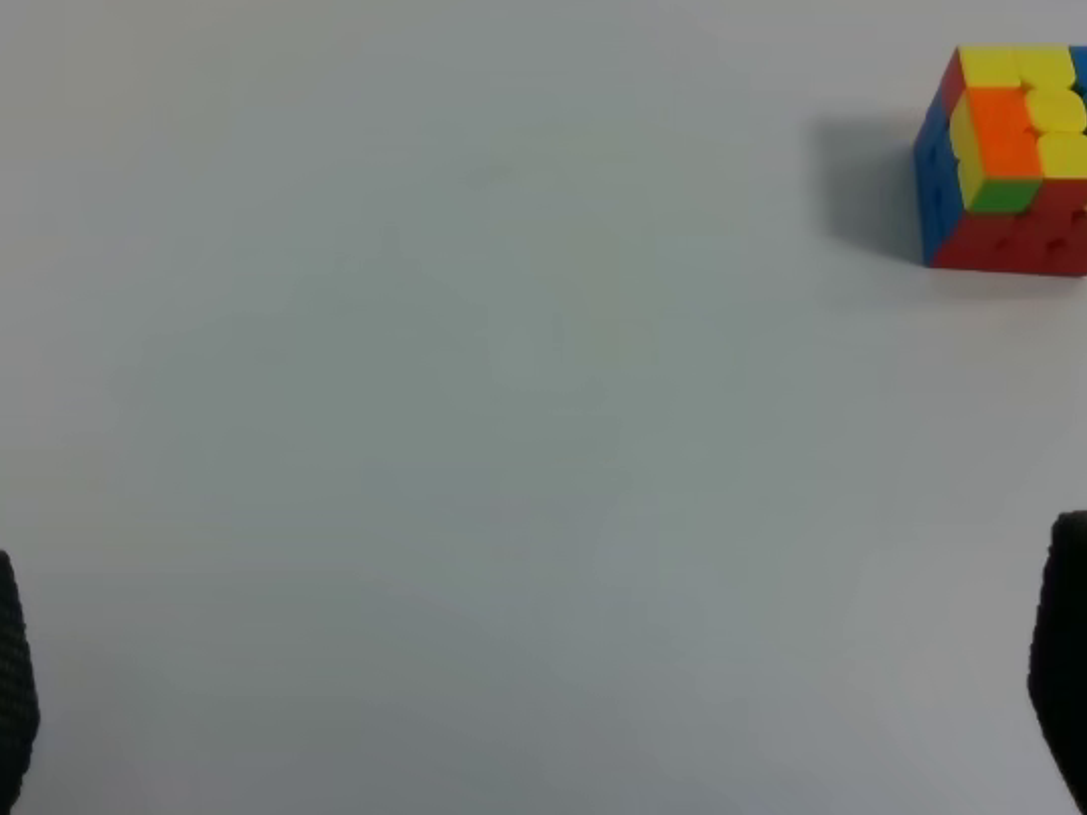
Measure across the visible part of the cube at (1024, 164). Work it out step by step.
Real size ≈ 7.5 cm
Edge pixels: (1024, 47), (1024, 271)
Size in pixels = 271 − 47 = 224 px
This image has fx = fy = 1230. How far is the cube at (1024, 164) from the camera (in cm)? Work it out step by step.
Depth = focal length × real size ÷ size in pixels = 1230 × 7.5 ÷ 224 = 41.2 cm
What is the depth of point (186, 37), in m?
0.49
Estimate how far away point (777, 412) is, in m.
0.41
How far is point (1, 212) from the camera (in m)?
0.44
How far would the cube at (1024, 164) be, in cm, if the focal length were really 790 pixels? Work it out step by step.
Depth = focal length × real size ÷ size in pixels = 790 × 7.5 ÷ 224 = 26.5 cm
